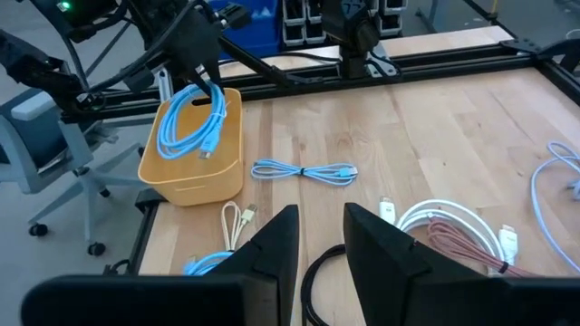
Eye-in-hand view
Quick one: lateral offset from the jaws to the yellow bin at (191, 167)?
185 millimetres to the left to line up with the yellow bin at (191, 167).
What's the camera depth reading for the yellow bin at (191, 167)?
511 millimetres from the camera.
